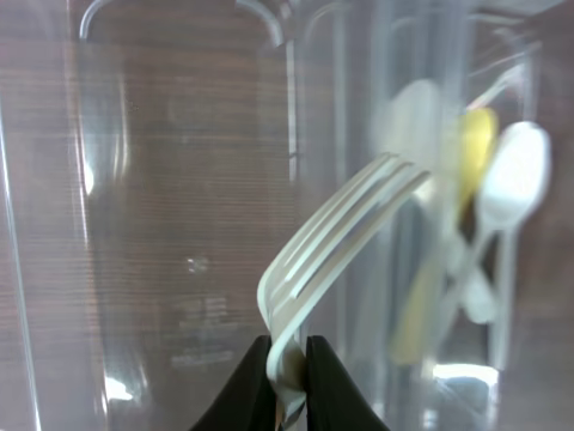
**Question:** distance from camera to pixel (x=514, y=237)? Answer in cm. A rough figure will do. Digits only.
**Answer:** 26

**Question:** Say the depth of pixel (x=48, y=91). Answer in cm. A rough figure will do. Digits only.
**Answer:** 19

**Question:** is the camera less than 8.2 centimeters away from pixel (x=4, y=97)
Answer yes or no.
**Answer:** No.

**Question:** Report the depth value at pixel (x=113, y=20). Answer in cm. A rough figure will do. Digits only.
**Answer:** 19

